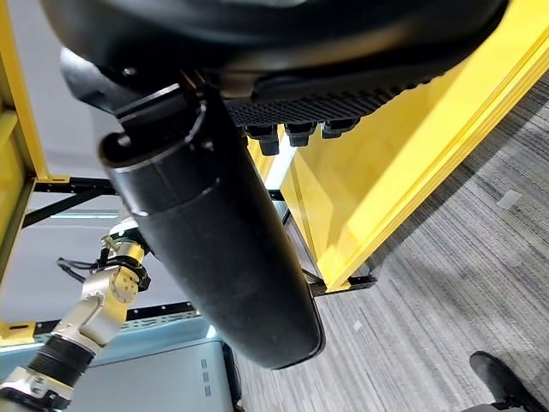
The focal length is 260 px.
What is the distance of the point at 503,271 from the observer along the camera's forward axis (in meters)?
0.565

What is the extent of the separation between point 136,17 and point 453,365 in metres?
0.866

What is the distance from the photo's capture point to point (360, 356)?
908 mm

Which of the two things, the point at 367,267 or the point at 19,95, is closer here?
the point at 19,95

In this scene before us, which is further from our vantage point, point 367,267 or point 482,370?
point 367,267

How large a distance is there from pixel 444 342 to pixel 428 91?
1.986 ft

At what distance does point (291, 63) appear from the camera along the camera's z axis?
5.5 centimetres

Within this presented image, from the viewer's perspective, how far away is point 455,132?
1.309ft

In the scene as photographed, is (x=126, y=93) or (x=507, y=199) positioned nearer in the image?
(x=126, y=93)

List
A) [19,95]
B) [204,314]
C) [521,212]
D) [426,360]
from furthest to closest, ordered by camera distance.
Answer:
1. [426,360]
2. [521,212]
3. [19,95]
4. [204,314]

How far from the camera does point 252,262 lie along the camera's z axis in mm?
69

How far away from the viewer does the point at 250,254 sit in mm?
68

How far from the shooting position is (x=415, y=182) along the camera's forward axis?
441 millimetres

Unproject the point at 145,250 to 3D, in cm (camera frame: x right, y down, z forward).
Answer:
(-24.9, 6.9, 50.3)

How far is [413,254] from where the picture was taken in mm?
738

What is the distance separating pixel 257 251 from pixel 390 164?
1.619 feet

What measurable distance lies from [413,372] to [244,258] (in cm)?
89.1

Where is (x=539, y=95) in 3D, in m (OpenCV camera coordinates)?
(0.531, -0.237, 0.508)

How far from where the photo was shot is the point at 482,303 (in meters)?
0.596

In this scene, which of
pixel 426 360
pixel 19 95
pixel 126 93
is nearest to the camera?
pixel 126 93

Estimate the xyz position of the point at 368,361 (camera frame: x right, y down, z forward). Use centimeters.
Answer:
(32.0, 49.7, 88.0)

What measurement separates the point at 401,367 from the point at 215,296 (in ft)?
2.976

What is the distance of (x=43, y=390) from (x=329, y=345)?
0.963 metres
